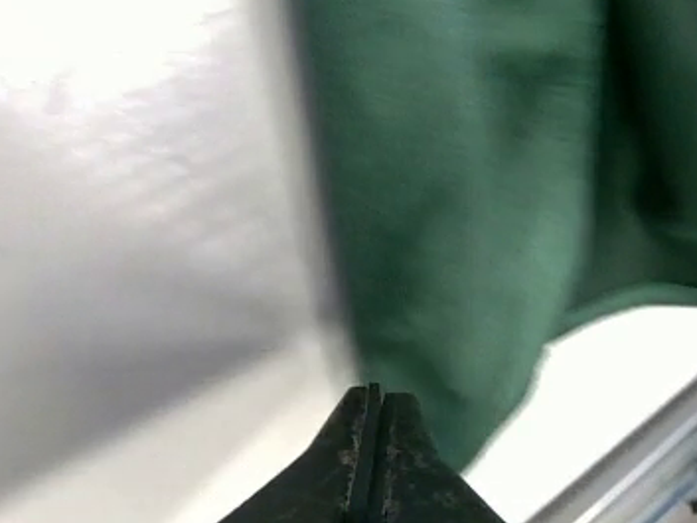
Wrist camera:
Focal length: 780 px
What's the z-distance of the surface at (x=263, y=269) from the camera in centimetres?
About 14.7 centimetres.
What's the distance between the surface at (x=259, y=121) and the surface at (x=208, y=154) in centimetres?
About 1.0 centimetres.
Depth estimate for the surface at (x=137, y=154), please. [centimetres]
About 12.1 centimetres.
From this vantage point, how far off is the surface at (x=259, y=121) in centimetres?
About 13.2 centimetres.
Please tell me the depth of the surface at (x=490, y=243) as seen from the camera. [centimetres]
About 14.7 centimetres.
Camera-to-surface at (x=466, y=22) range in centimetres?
About 13.3 centimetres.
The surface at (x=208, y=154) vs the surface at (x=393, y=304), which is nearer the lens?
The surface at (x=208, y=154).
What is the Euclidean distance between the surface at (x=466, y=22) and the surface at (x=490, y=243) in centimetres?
About 4.0 centimetres.
